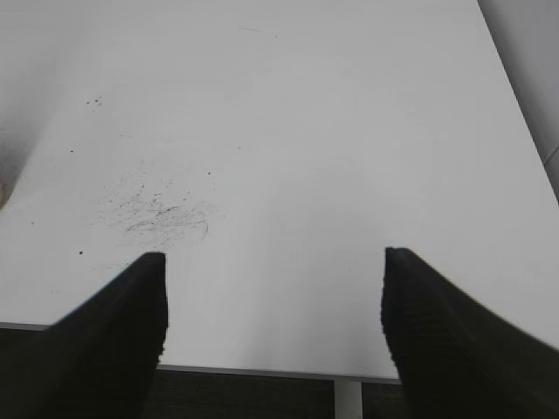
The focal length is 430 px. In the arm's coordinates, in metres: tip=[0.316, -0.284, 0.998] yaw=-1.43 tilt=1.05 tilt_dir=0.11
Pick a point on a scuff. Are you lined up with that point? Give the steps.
Scuff: at (162, 209)
Going straight down, the gripper lands at: (254, 415)
Error right in the image ≈ -0.090 m
Error up in the image ≈ 0.172 m
Image right, in the arm's axes = (cos(yaw), sin(yaw)) = (cos(-1.43), sin(-1.43)) = (0.140, -0.990)
Image up, in the arm's axes = (-sin(yaw), cos(yaw)) = (0.990, 0.140)
Move = error right × image right + error up × image up = -0.090 × (0.140, -0.990) + 0.172 × (0.990, 0.140) = (0.158, 0.113) m
Goal = tip + move = (0.316, -0.284) + (0.158, 0.113) = (0.474, -0.171) m
Length of the move = √(0.158² + 0.113²) = 0.194 m
Lined up (within 0.02 m)? 0.194 ≥ 0.02, so no
